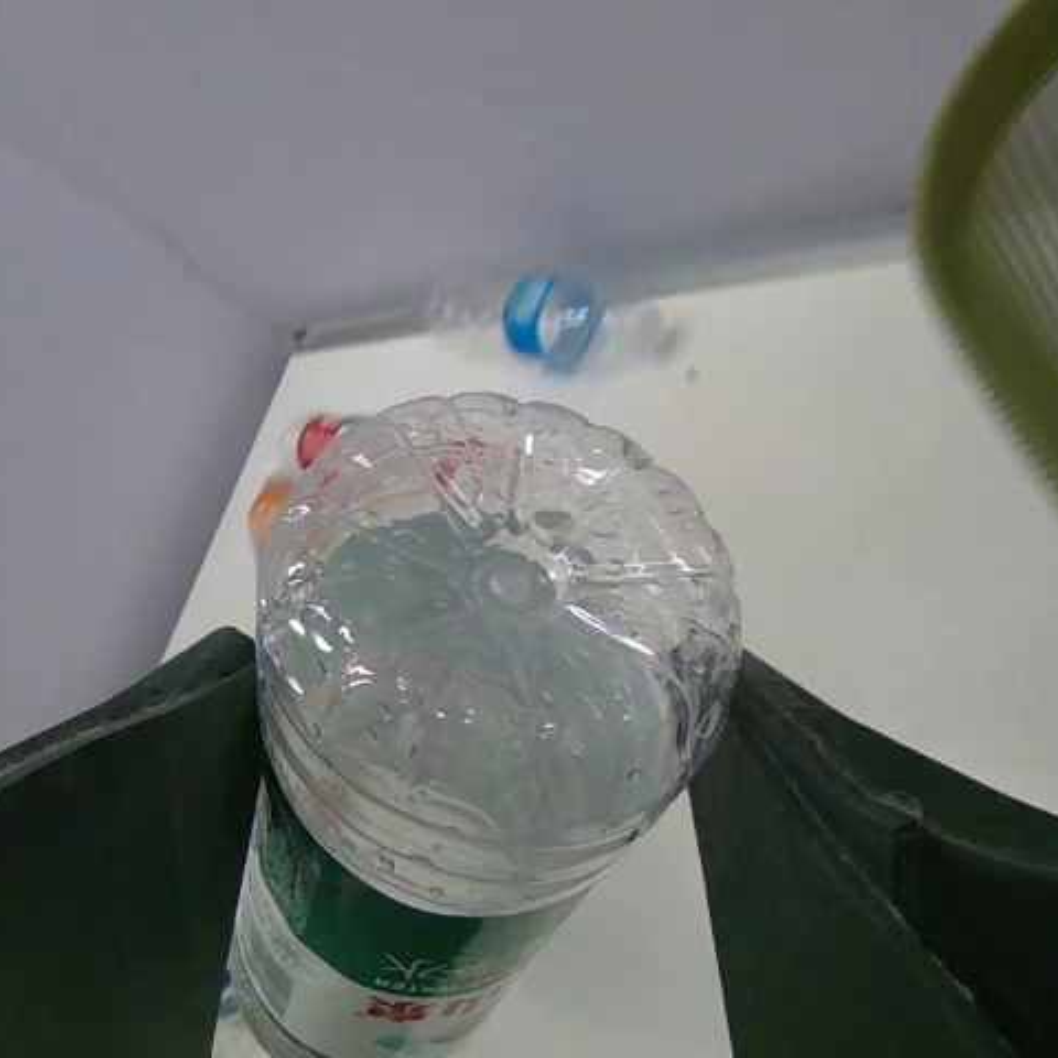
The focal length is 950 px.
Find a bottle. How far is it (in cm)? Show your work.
Location: (543, 314)
Edges: (539, 357), (560, 274)
Size in pixels = sqrt((560 - 539)^2 + (357 - 274)^2) = 86 px
Actual size ≈ 6.3 cm
Depth = focal length * actual size / size in pixels = 950 * 6.3 / 86 = 69.6 cm
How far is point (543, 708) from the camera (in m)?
0.101
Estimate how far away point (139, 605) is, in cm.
94.7
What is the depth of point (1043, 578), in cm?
44.8
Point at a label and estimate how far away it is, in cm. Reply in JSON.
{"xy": [380, 979], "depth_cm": 12.1}
